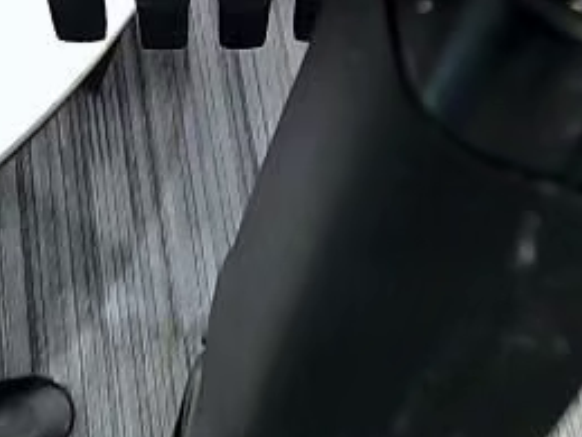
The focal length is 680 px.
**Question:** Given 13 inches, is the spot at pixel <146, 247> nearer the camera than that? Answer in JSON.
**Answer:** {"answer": false}

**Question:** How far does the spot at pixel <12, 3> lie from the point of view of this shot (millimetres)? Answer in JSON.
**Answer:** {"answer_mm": 243}

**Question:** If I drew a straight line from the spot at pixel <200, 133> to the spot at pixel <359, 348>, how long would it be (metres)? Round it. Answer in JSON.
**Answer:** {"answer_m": 0.63}

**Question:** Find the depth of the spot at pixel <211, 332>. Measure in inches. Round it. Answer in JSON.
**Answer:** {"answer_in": 3}

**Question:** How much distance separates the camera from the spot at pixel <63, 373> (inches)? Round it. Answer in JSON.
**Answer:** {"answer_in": 24}

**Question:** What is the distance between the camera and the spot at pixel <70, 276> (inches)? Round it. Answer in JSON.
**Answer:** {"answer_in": 24}

